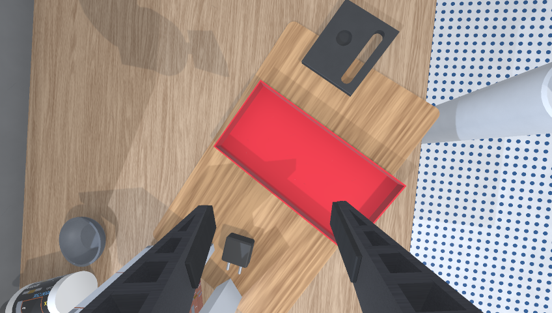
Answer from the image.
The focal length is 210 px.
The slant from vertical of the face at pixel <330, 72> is 90 deg.
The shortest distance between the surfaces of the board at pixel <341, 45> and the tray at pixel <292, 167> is 2.2 in.
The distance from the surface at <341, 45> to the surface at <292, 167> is 7.3 in.
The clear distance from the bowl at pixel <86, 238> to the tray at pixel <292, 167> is 9.6 in.
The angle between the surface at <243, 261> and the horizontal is 1 deg.
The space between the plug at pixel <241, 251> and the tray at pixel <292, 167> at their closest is 3.1 in.
